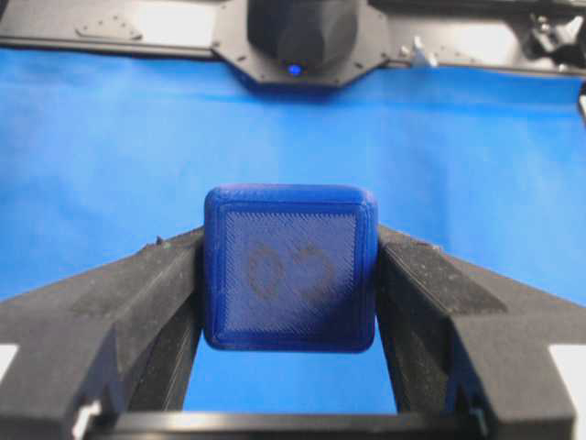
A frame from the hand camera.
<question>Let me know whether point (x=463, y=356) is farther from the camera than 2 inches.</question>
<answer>Yes</answer>
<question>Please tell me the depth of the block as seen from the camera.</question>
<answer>Approximately 5.5 inches</answer>
